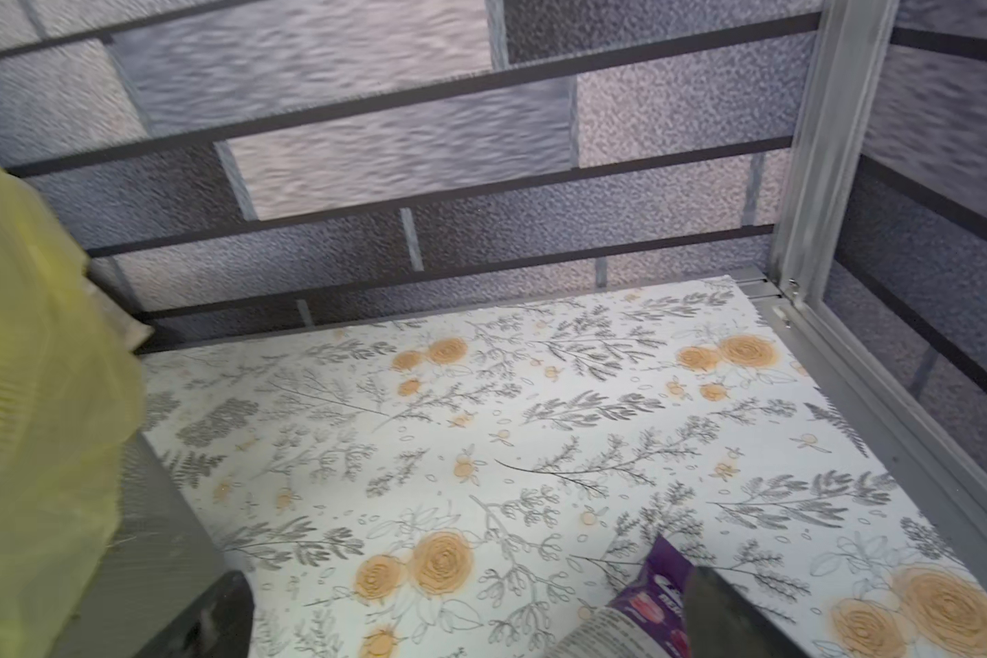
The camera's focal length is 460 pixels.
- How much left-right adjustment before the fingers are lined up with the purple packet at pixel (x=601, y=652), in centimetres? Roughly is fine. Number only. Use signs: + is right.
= 6
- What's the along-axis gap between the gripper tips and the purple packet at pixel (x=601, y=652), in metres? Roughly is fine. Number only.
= 0.06
